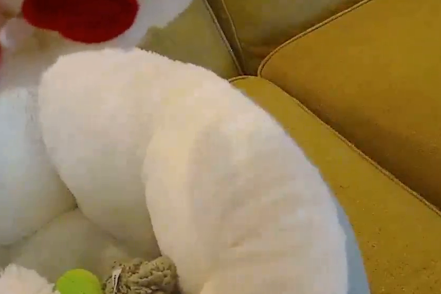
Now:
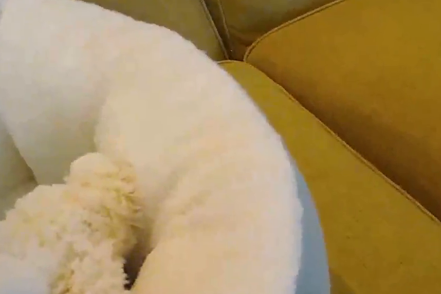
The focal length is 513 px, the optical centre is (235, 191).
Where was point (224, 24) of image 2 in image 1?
[236, 38]
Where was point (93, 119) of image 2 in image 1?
[140, 156]
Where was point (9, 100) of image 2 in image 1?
[58, 140]
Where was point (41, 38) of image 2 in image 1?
[85, 82]
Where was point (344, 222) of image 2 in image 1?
[368, 231]
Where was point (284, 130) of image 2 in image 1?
[303, 144]
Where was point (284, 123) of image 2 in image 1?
[303, 137]
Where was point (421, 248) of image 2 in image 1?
out of view
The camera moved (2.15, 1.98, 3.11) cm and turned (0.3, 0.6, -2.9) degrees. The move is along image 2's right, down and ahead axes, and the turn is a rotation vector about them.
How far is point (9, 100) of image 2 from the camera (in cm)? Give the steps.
Match in image 1: (58, 140)
Lens distortion: too large to triangulate
Estimated depth: about 34.6 cm
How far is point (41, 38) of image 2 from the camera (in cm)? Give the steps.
Match in image 1: (85, 82)
Lens distortion: too large to triangulate
Estimated depth: about 33.3 cm
